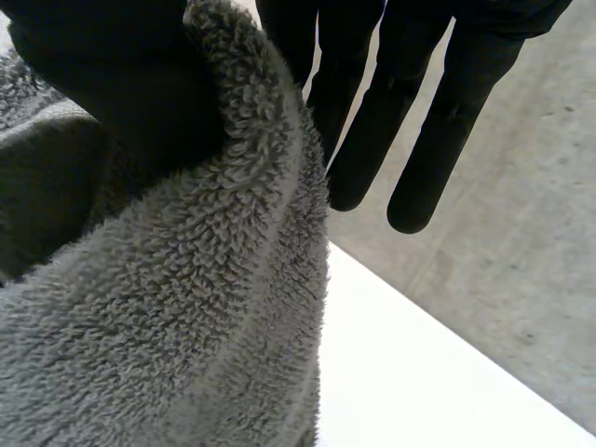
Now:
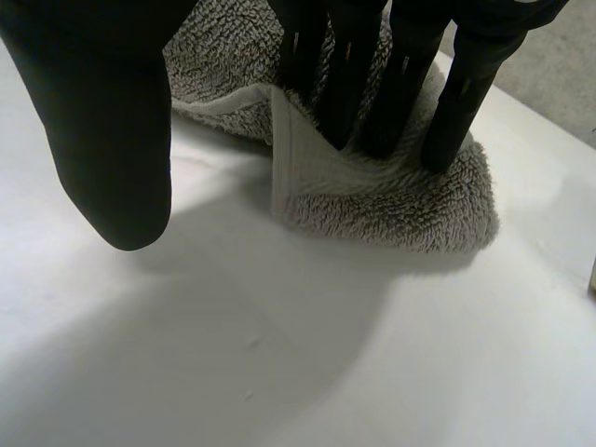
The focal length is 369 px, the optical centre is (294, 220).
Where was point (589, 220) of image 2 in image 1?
out of view
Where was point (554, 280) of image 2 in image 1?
out of view
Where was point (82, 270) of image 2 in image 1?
out of view
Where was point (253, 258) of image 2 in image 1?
out of view
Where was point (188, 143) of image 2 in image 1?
out of view
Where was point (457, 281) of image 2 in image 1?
out of view
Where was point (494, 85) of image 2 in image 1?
[533, 389]
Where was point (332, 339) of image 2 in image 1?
out of view
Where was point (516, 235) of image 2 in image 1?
out of view
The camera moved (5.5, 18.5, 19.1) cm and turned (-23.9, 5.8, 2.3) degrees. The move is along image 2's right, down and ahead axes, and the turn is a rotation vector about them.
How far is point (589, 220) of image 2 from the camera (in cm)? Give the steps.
In image 1: out of view, so can't triangulate
Depth by eye ≈ 28.6 cm
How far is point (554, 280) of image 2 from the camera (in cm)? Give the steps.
In image 1: out of view, so can't triangulate
Depth by eye ≈ 20.1 cm
